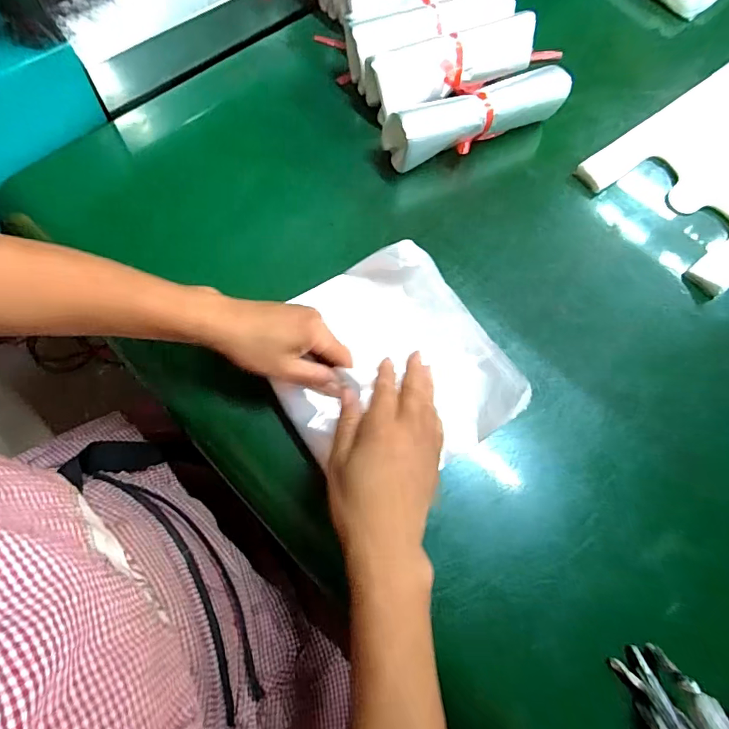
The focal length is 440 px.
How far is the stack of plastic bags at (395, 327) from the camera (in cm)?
38.9
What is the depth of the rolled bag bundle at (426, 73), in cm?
50.0
